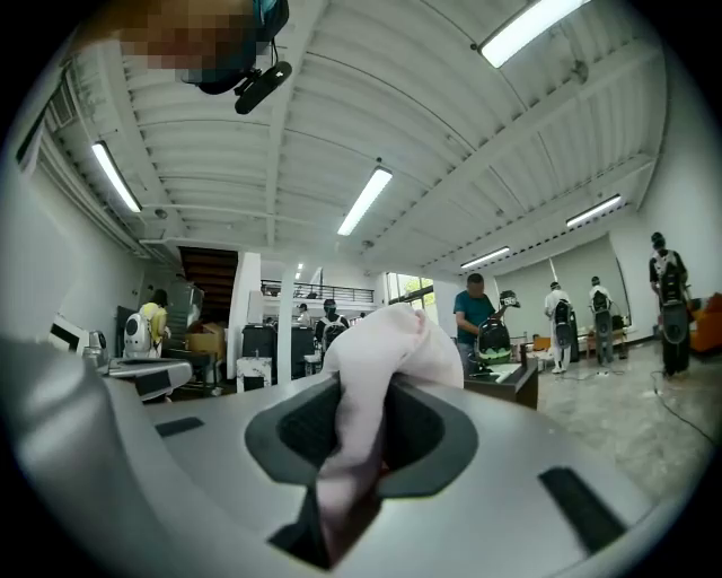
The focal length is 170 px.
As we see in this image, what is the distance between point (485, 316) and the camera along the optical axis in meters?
1.64

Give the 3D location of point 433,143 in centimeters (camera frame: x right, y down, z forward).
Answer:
(69.9, -149.7, 136.0)

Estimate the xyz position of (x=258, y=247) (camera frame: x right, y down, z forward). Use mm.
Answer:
(-1898, -746, 2695)

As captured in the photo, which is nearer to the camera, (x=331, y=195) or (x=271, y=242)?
(x=331, y=195)

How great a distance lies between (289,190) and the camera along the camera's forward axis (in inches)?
74.65

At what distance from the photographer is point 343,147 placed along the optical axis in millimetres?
1418

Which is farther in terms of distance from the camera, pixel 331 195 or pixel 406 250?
pixel 406 250

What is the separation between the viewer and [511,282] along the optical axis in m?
4.01

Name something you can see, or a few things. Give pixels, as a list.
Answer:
- cloth (388, 338)

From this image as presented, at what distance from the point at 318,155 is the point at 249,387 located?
2.91 metres

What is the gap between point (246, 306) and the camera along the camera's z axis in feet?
10.75

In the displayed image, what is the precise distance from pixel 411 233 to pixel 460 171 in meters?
1.50

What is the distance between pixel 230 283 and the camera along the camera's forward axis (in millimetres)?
3203

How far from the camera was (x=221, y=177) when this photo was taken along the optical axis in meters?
1.47

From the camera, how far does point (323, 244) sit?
130.13 inches

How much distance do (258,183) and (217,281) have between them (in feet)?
8.69

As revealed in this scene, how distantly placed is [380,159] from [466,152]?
0.97m
